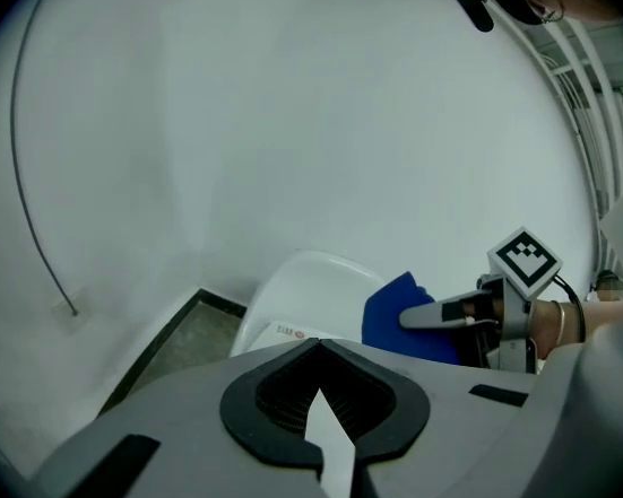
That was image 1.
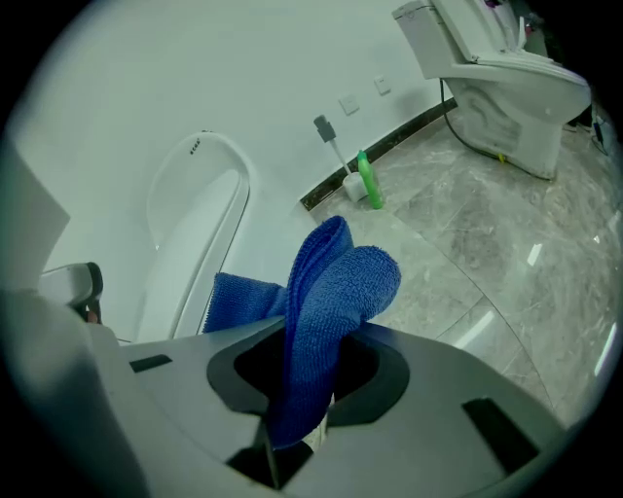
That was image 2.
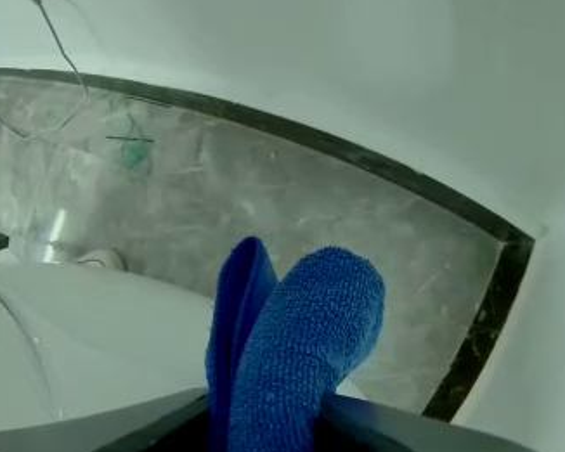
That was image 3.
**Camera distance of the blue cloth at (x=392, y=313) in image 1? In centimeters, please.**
19.6 centimeters

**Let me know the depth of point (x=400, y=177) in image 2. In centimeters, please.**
58.6 centimeters

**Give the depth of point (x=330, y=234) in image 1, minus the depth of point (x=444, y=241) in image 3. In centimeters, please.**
23.9 centimeters

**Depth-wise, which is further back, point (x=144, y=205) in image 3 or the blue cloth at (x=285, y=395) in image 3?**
Point (x=144, y=205) in image 3

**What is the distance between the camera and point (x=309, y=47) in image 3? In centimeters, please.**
29.7 centimeters

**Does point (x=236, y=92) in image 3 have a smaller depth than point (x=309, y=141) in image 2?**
Yes

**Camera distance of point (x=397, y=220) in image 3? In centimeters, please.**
49.3 centimeters

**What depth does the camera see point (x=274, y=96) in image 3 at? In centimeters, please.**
43.4 centimeters

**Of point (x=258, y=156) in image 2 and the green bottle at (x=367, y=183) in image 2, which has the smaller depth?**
The green bottle at (x=367, y=183) in image 2

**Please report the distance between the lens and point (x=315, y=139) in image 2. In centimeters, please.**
63.0 centimeters

